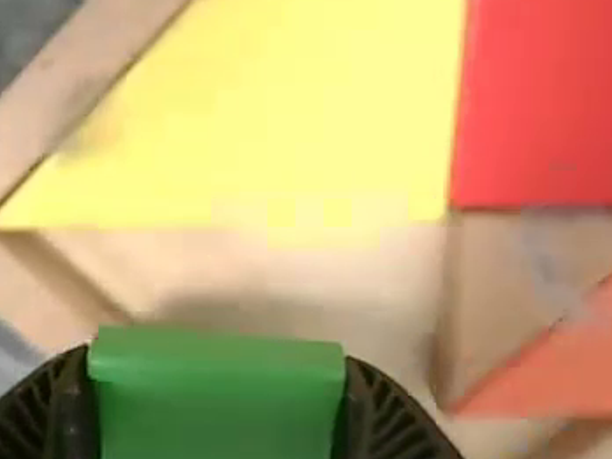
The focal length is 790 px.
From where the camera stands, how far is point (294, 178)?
0.409ft

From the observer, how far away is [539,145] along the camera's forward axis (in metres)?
0.13

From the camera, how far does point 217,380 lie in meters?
0.11

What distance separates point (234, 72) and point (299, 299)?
40 mm

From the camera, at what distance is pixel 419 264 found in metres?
0.14

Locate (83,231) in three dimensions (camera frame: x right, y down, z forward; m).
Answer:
(-0.036, 0.000, 0.127)

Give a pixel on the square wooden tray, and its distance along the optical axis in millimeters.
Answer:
(2, 169), 120 millimeters

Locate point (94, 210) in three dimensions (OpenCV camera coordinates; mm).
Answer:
(-33, -3, 122)

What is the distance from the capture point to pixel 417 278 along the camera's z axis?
13.6cm

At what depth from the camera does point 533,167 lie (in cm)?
12.8

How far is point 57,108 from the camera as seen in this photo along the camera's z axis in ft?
0.39

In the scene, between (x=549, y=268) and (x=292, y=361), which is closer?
(x=292, y=361)

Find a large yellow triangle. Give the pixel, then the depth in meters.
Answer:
(299, 64), 0.120 meters

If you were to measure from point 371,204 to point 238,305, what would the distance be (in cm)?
2.8

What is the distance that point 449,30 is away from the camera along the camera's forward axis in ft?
0.40

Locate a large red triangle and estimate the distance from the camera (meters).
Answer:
(598, 29), 0.123 meters

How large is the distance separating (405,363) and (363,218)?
30 millimetres
